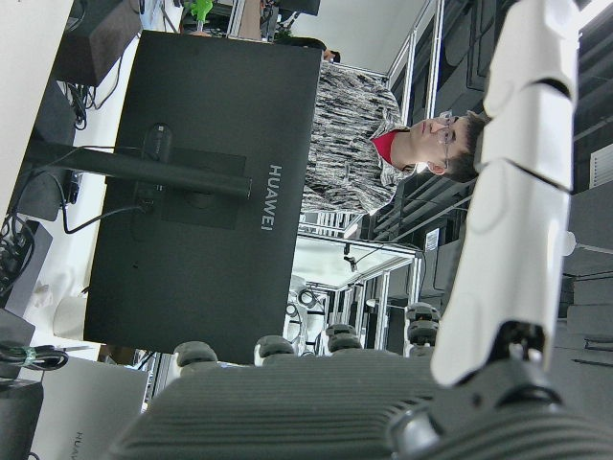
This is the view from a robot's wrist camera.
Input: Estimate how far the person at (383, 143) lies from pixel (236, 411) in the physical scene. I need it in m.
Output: 1.466
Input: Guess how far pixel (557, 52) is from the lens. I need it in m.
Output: 0.117
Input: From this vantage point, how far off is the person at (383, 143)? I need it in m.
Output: 1.506
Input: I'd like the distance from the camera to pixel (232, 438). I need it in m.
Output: 0.102
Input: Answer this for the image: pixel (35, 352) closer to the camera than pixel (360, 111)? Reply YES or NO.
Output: YES.
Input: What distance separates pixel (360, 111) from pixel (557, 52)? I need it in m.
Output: 1.445
